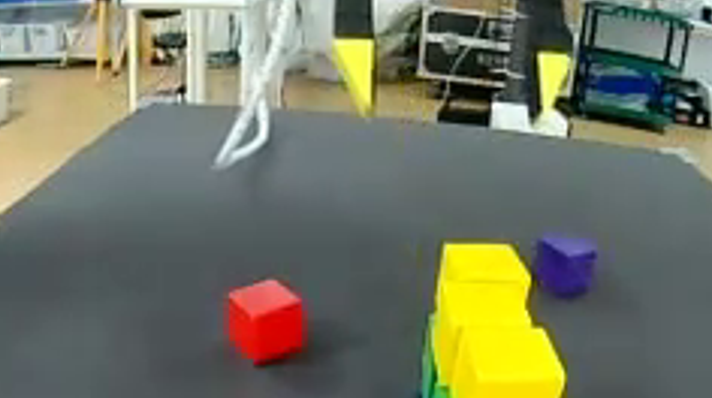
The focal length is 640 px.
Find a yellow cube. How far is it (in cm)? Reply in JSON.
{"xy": [508, 375], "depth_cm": 19.6}
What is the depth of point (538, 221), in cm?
51.7
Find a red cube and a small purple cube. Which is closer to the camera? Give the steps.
Red cube: pixel (260, 315), depth ≈ 32.1 cm
Small purple cube: pixel (562, 263), depth ≈ 40.7 cm
Compare the depths: 32.1 < 40.7
Closer to the camera: red cube
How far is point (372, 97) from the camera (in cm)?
31.6
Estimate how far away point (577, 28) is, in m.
3.769
